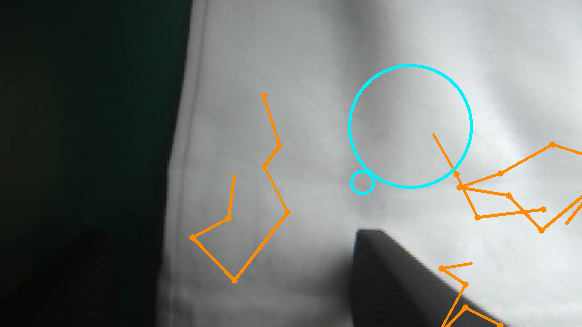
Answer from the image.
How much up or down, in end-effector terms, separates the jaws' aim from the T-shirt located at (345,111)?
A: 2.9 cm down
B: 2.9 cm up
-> B
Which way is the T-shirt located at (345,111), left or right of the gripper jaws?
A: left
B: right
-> B
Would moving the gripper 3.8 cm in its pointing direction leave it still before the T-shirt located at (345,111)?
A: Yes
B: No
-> B
